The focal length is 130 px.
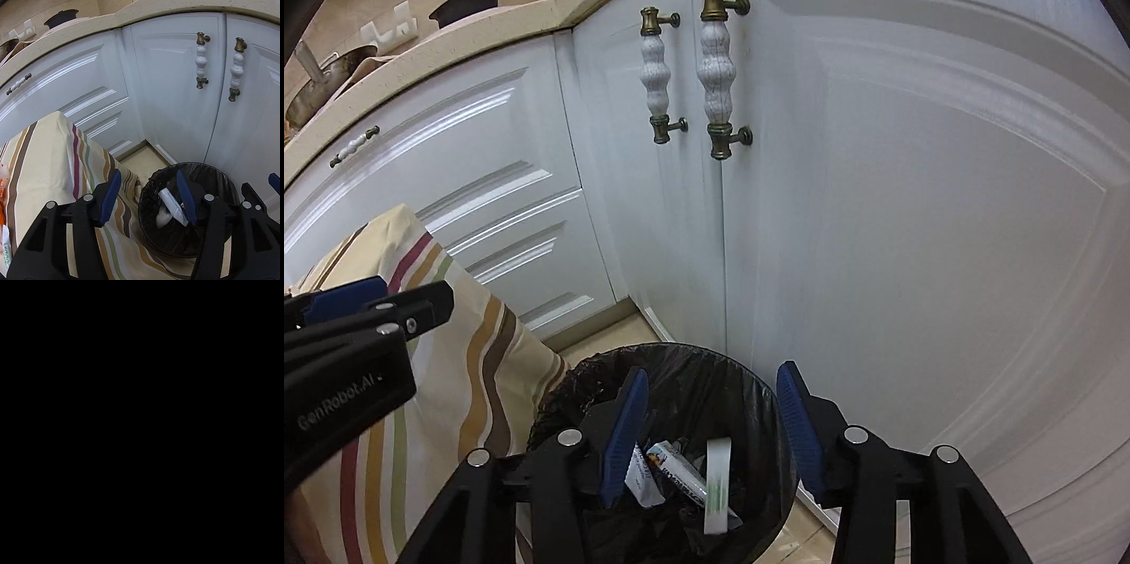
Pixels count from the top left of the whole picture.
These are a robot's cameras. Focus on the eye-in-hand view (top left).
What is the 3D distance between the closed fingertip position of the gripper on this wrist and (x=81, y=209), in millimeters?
78

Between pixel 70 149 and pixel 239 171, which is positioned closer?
pixel 70 149

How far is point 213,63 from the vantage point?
0.20 m

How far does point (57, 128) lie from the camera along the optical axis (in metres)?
0.22

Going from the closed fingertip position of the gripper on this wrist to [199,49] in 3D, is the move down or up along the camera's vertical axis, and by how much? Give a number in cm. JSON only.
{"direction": "up", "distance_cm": 19.4}

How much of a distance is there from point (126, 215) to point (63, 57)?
1.705 feet

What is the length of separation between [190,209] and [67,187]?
0.15 metres

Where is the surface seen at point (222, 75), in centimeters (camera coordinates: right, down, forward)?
(15.6, -12.5, 19.8)

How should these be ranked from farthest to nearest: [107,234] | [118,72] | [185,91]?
[118,72] > [185,91] > [107,234]

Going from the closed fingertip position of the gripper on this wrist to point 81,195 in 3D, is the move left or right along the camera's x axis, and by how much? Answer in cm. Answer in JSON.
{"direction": "left", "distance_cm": 9.5}

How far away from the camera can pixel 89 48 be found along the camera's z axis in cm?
36.9

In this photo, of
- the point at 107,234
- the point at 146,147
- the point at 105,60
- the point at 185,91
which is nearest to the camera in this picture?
the point at 107,234

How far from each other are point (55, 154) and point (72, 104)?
36.7 centimetres

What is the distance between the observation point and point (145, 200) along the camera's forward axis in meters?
0.34

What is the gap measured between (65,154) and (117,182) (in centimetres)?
12.1

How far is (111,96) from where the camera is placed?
1.783 feet

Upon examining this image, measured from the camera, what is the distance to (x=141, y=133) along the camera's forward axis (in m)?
0.77

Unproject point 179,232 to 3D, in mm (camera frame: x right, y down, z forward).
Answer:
(103, 255, 288)

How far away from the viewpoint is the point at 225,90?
0.694 feet

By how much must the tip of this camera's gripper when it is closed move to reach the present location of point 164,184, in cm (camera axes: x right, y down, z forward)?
(6.4, 10.1, 25.4)

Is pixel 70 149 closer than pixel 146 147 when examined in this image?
Yes

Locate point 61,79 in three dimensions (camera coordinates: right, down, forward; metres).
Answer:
(-0.289, -0.214, 0.385)

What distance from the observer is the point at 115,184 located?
0.335 ft

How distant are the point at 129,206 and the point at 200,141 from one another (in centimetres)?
27.5

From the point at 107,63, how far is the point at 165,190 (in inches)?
19.46

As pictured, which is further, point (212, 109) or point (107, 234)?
point (212, 109)

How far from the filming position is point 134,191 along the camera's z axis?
1.839ft
